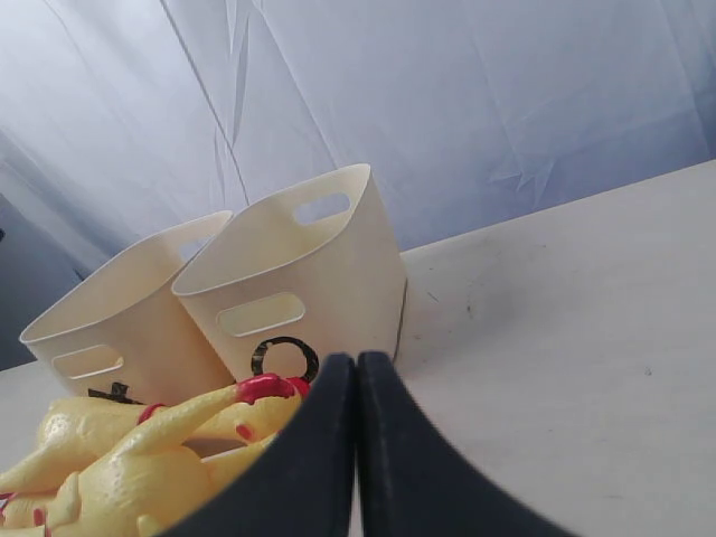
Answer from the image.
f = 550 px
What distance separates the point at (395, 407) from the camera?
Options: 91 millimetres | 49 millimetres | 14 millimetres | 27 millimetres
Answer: 91 millimetres
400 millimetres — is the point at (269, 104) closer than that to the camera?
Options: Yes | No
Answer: No
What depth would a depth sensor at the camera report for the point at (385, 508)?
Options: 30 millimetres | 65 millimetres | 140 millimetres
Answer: 65 millimetres
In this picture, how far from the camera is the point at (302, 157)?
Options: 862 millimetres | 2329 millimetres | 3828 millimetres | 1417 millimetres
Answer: 862 millimetres
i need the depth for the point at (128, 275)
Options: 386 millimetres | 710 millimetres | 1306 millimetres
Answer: 710 millimetres
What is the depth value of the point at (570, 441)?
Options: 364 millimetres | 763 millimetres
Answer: 364 millimetres
